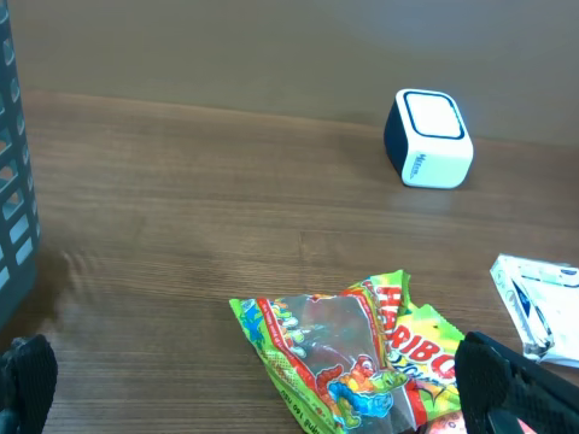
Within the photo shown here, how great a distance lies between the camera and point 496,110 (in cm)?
65.9

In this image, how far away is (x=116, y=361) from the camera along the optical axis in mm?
275

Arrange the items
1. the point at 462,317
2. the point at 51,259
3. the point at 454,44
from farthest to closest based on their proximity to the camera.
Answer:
the point at 454,44 > the point at 462,317 > the point at 51,259

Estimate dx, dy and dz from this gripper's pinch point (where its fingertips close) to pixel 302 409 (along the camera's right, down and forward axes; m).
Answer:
(0.016, 0.087, 0.152)

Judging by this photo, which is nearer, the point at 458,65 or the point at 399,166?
the point at 399,166

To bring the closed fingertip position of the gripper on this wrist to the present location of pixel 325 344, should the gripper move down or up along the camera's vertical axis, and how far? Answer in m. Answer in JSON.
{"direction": "down", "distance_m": 0.054}

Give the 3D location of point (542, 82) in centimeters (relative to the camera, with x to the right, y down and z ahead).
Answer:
(38.9, -20.8, 63.3)

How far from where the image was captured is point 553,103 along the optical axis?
657 mm

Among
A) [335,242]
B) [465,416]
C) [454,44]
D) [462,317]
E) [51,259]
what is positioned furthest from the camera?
[454,44]

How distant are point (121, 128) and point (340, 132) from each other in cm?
32.4

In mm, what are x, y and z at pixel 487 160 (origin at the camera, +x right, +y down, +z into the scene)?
(301, -86, 621)

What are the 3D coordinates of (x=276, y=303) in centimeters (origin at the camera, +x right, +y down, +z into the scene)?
(-1.1, 6.7, 30.4)

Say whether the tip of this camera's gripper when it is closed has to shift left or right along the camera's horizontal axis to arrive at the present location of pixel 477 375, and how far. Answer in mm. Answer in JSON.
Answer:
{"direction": "right", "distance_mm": 49}

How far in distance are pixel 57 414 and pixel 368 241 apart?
316 millimetres

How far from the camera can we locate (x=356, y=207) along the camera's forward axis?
47.0 cm

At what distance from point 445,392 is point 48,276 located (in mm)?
318

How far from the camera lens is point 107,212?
1.280ft

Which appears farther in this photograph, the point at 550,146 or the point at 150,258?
the point at 550,146

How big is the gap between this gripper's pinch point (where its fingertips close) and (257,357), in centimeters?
21.8

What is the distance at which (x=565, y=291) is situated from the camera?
379 mm

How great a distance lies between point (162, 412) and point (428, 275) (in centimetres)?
27.7

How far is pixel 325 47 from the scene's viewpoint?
1.877ft

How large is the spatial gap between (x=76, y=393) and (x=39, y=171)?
11.01 inches

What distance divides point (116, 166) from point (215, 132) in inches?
6.12

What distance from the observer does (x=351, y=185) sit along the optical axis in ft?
1.659

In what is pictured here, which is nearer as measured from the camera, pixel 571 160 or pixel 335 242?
pixel 335 242

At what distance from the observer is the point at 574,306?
1.194 feet
